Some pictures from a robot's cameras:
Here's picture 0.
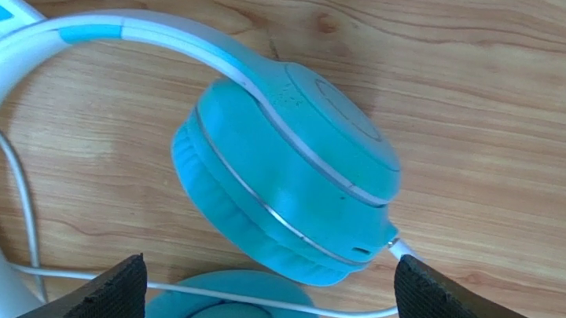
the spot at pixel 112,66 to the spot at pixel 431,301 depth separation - 4 inches
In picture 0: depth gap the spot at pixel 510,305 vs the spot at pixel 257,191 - 5 inches
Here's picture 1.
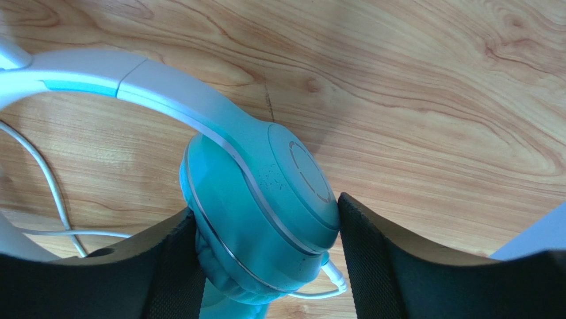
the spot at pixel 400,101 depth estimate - 6 inches
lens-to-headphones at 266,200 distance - 4 inches
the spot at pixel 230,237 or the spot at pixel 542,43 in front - The spot at pixel 230,237
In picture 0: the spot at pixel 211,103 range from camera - 7 inches
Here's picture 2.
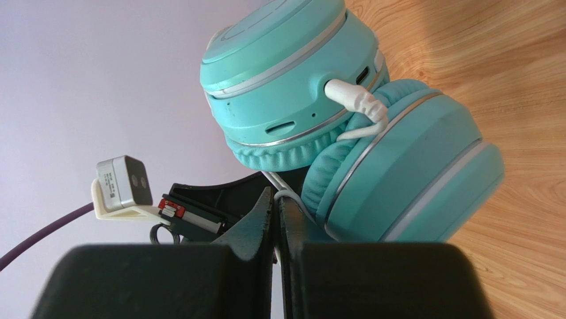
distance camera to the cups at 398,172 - 4 inches
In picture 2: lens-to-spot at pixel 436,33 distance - 10 inches
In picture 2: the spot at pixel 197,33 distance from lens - 27 inches
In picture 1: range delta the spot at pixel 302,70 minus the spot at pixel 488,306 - 4 inches
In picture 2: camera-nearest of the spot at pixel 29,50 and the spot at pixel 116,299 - The spot at pixel 116,299
